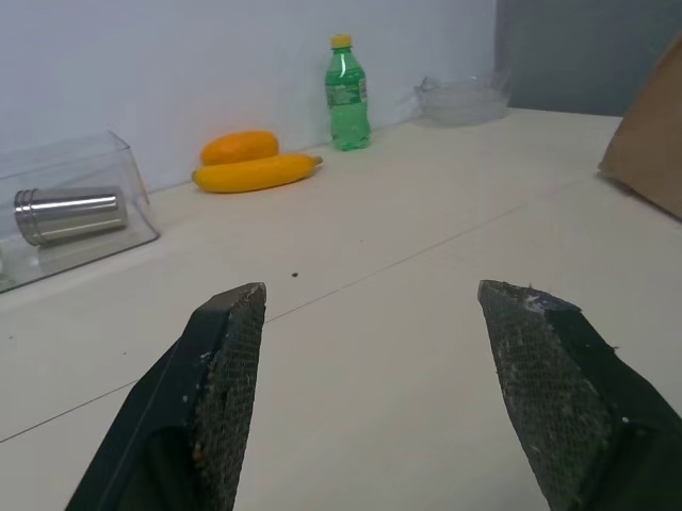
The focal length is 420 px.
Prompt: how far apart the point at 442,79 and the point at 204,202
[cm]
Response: 52.8 cm

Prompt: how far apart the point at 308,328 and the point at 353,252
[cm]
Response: 9.9 cm

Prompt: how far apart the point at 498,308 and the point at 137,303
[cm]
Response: 29.8 cm

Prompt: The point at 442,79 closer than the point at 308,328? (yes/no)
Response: No

